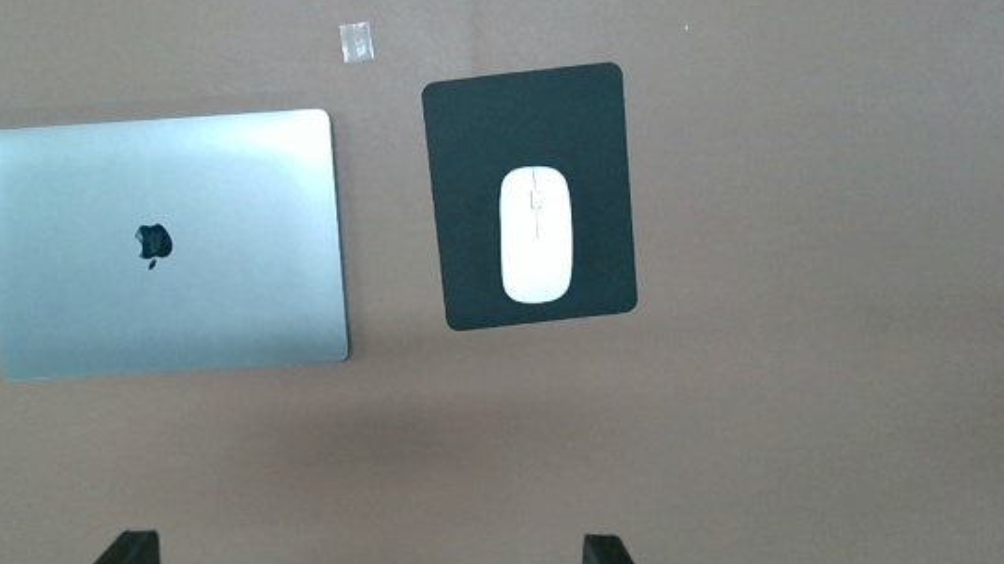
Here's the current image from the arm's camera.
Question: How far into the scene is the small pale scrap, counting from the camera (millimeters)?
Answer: ~572 millimetres

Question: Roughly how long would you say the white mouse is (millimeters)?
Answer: ~112 millimetres

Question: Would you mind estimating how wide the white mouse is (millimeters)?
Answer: ~58 millimetres

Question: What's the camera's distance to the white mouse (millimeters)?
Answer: ~588 millimetres

